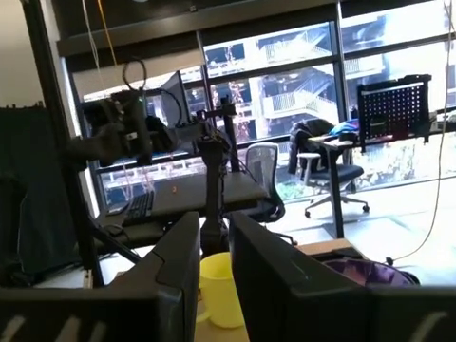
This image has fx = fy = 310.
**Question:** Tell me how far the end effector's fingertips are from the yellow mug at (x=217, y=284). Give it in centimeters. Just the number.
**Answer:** 37.8

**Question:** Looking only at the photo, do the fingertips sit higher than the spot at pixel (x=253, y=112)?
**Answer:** no

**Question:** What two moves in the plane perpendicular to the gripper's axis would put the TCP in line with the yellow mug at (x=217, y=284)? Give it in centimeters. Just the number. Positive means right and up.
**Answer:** [3.1, -26.1]

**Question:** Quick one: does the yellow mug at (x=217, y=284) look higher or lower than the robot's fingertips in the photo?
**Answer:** lower

